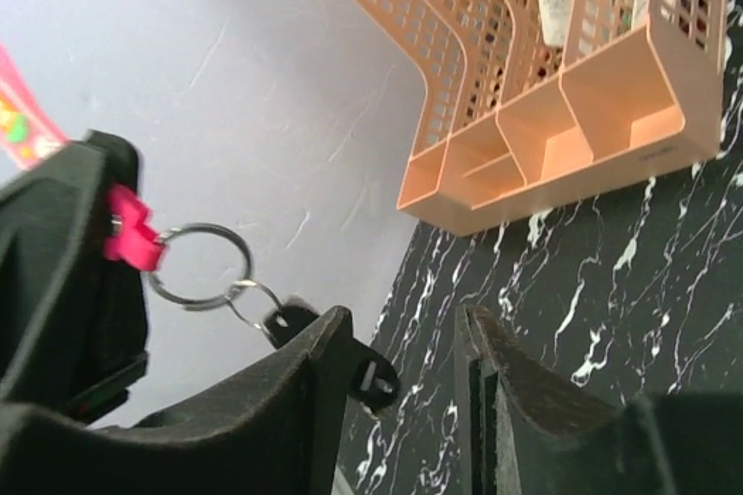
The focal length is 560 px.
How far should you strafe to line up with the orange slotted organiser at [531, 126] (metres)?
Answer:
0.104 right
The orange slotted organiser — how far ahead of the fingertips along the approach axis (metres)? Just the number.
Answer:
0.331
